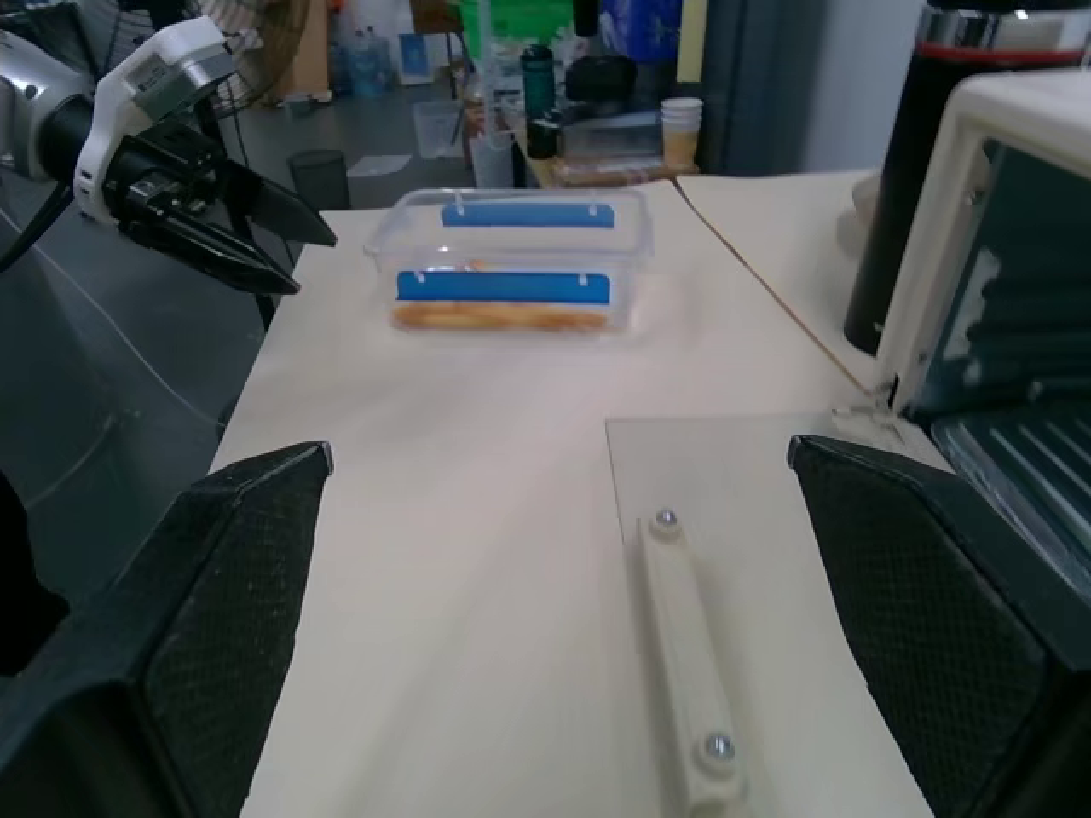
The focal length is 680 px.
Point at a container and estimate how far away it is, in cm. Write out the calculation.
Position in the image: (467, 259)
Endpoints: (375, 261), (645, 261)
Size in the image = 645 − 375 = 270 px
Real size ≈ 18.5 cm
Depth = focal length × real size ÷ size in the image = 680 × 18.5 ÷ 270 = 46.6 cm
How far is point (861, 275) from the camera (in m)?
0.45
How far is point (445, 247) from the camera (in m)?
0.58
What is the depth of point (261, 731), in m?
0.07
